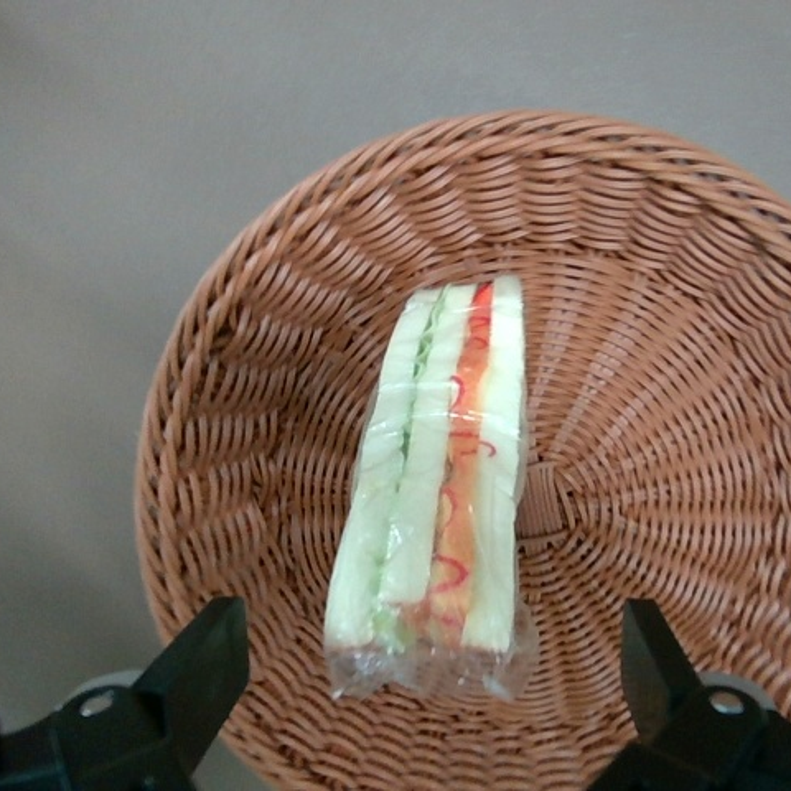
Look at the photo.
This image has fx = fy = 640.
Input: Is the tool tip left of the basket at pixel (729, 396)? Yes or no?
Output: Yes.
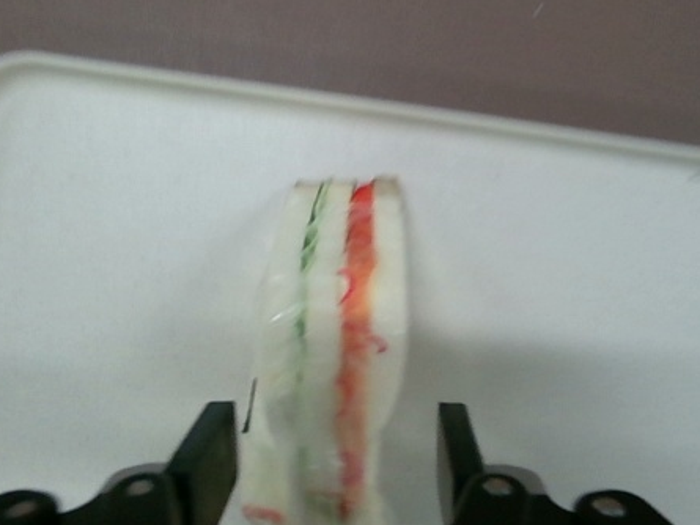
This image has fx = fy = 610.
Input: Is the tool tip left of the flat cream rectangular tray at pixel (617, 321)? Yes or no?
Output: Yes.
